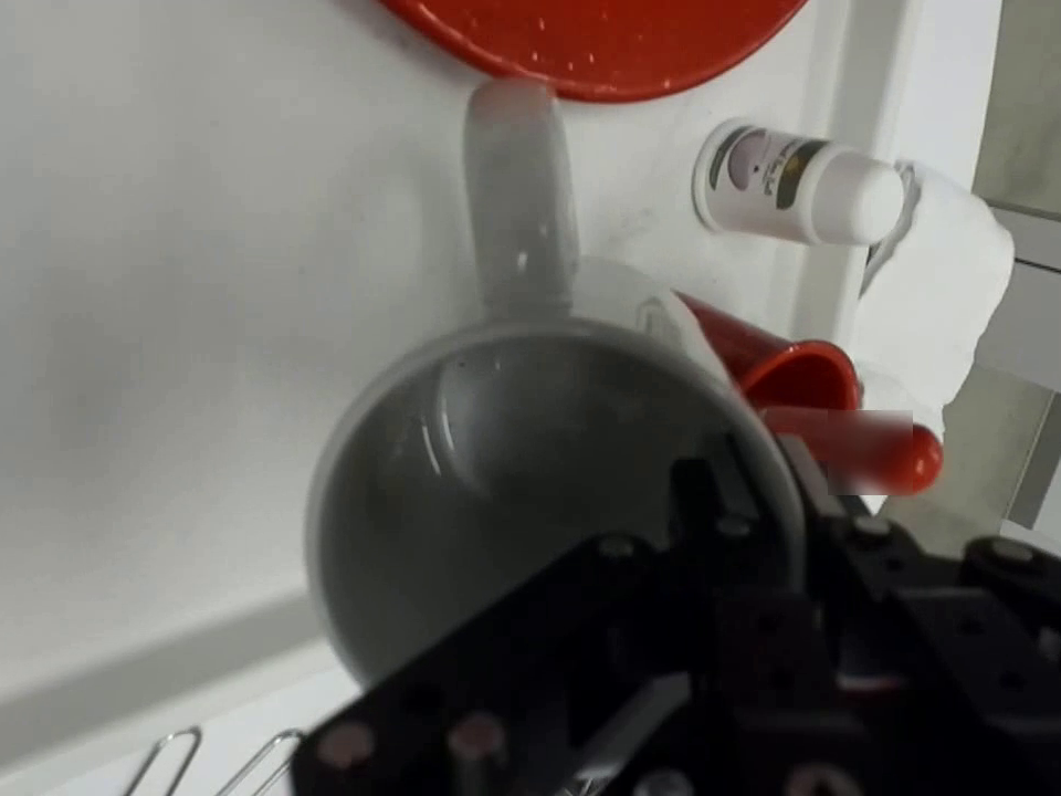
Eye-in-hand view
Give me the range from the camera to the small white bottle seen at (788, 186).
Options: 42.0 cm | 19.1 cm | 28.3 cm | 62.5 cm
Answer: 28.3 cm
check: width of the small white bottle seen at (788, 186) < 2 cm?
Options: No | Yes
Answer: No
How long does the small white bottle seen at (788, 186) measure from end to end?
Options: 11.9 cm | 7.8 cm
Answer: 7.8 cm
